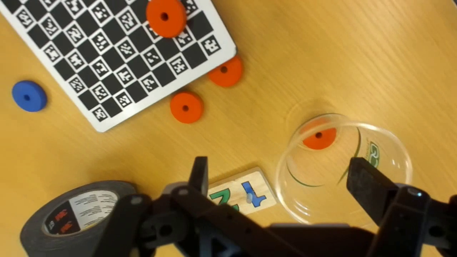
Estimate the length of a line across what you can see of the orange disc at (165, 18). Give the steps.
Actual span ~ 3.8 cm
Edges: (146, 18), (186, 18)
Apparent span = 186 - 146 = 40 px
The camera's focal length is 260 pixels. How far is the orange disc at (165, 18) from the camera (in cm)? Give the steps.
Depth = focal length * actual span / apparent span = 260 * 3.8 / 40 = 24.7 cm
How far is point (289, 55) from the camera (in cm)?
26.5
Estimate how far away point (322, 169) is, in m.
0.311
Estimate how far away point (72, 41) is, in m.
0.277
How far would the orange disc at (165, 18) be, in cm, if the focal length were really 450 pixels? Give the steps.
Depth = focal length * actual span / apparent span = 450 * 3.8 / 40 = 42.8 cm
